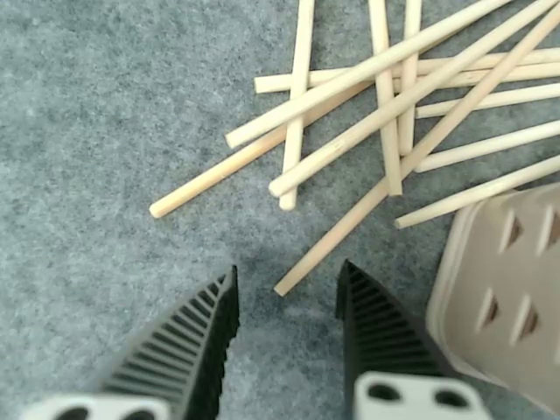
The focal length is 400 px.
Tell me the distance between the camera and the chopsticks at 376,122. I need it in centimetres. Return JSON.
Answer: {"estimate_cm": 11.0}
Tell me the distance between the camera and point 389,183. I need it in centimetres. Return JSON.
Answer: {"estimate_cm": 11.6}
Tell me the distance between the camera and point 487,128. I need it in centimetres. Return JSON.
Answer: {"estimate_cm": 12.8}
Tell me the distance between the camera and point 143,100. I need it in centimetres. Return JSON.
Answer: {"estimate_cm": 12.1}
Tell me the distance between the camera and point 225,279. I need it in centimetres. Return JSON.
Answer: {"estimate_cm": 10.6}
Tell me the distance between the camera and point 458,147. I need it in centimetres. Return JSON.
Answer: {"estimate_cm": 12.7}
